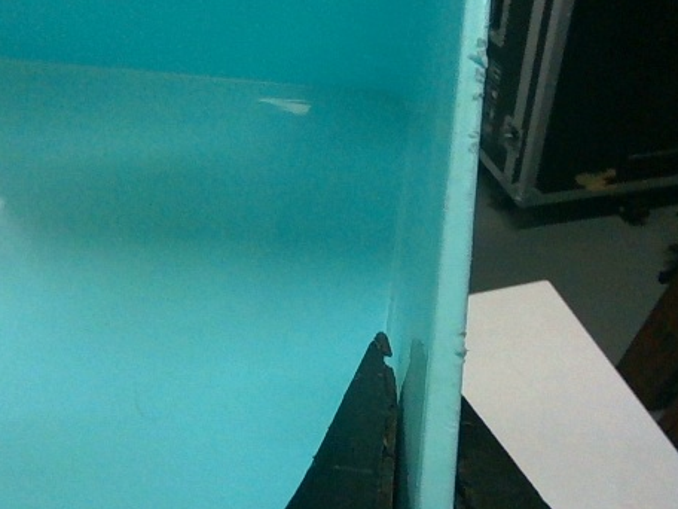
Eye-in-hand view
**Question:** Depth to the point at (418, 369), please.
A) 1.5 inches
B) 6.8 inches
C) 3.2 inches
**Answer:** C

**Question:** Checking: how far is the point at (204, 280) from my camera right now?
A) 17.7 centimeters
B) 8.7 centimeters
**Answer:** A

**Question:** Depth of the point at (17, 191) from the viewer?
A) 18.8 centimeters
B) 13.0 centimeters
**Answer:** A

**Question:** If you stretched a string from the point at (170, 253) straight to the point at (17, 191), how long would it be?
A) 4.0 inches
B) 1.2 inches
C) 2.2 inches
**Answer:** C

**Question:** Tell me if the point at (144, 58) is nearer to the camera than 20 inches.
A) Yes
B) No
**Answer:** A

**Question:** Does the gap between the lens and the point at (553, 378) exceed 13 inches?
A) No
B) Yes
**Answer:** B

